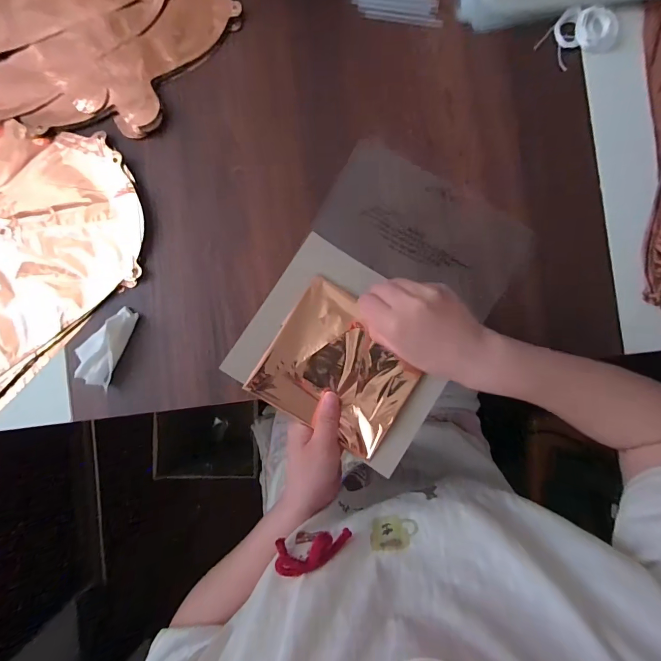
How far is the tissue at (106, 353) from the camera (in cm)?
35.1
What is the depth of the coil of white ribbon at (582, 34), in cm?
35.9
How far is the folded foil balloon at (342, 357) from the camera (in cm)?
34.6
